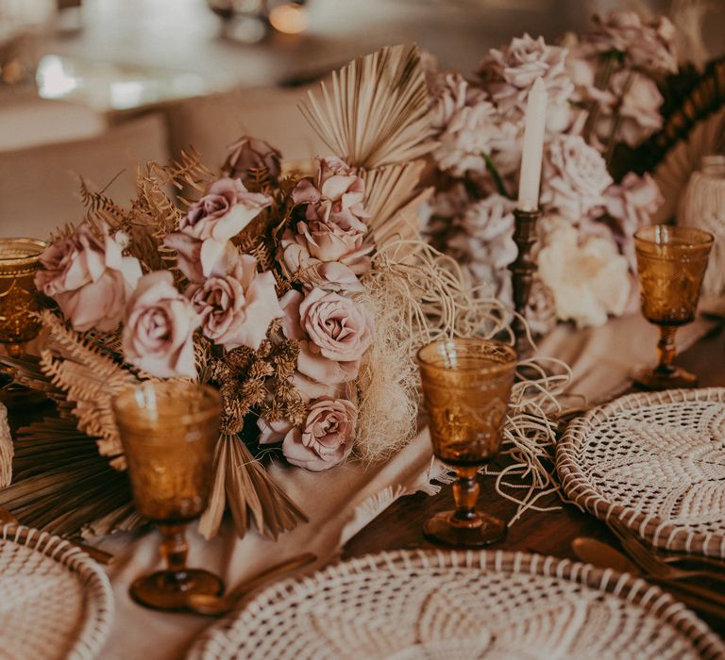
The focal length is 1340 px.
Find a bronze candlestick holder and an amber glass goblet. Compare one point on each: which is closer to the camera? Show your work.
Bronze candlestick holder: at (522, 272), depth ≈ 135.4 cm
Amber glass goblet: at (170, 477), depth ≈ 98.0 cm
Compare the depths: 98.0 < 135.4
Closer: amber glass goblet
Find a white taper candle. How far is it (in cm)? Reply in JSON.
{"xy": [532, 147], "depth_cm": 131.2}
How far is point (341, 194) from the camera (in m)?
1.168
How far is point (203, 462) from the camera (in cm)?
98.6
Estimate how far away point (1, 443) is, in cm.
113.0
